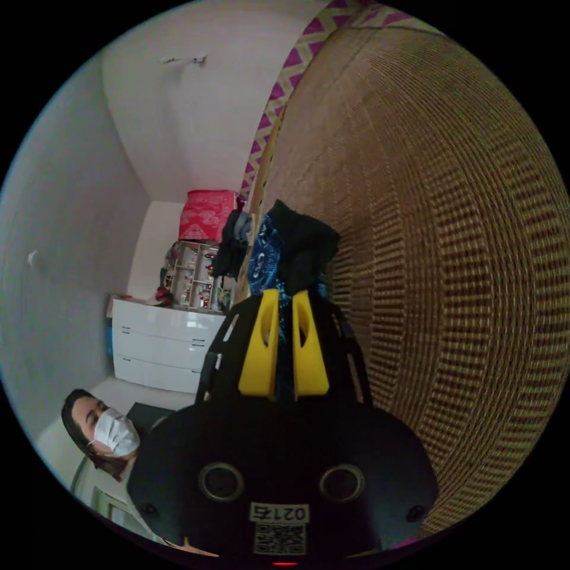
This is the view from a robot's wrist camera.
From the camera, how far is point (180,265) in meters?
Point (180,265) sits about 3.38 m away.

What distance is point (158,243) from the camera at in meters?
Roughly 3.35 m.

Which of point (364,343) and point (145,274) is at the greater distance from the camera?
Point (145,274) is further away.

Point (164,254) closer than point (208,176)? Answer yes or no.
no

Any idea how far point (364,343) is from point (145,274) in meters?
Looks like 4.59 m.

